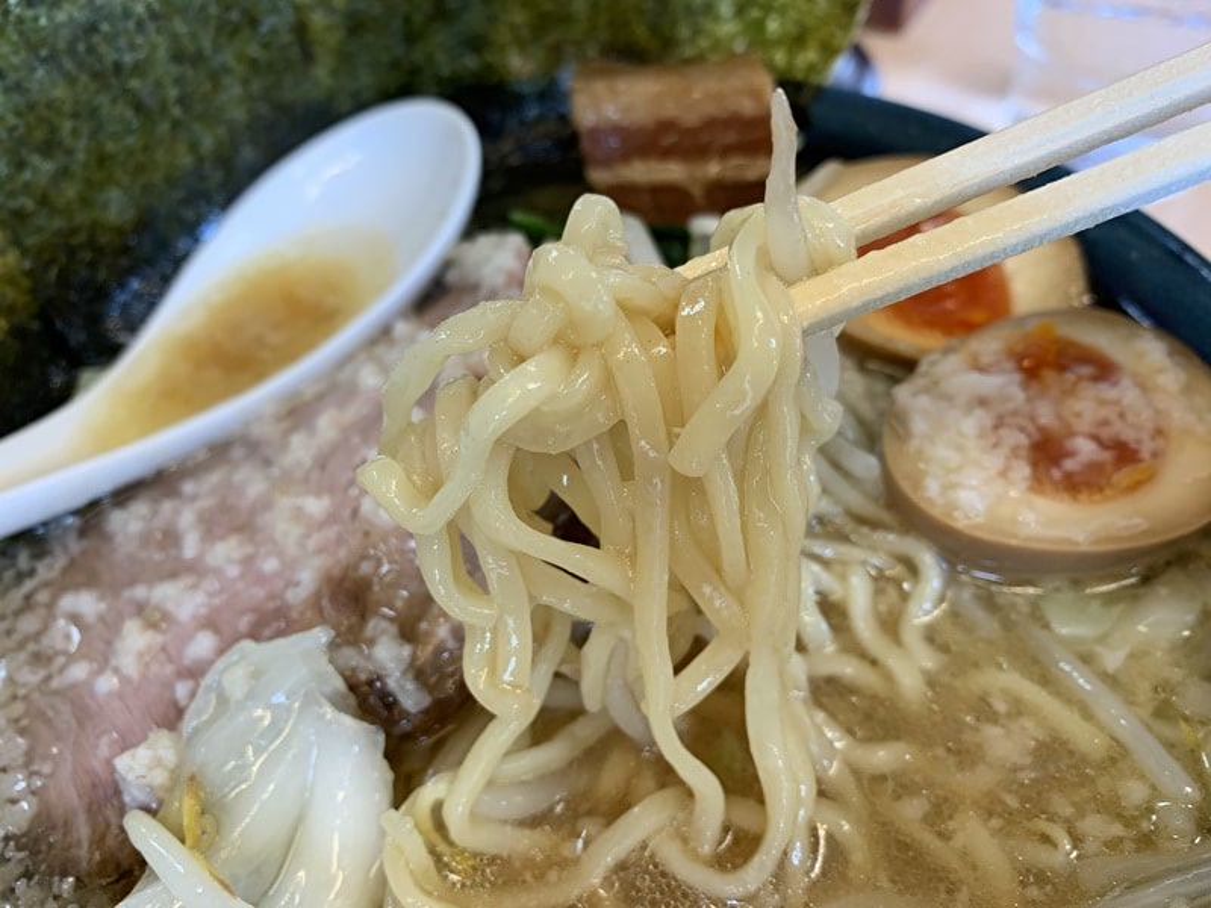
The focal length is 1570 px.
> In the real world, how wide is the pork belly piece at column 674, row 135?
A. 0.08 metres B. 0.17 metres C. 0.04 metres D. 0.37 metres
C. 0.04 metres
> Which is more close to camera, the egg yolk at column 1081, row 419 or the pork belly piece at column 674, row 135?
A. the pork belly piece B. the egg yolk
B. the egg yolk
> Quick question, how long is the halved marinated egg at column 961, row 294? Answer in m. Round it.
0.05 metres.
> Any idea how far the halved marinated egg at column 961, row 294 is from the egg yolk at column 1081, row 419?
A. 0.04 metres B. 0.08 metres
A. 0.04 metres
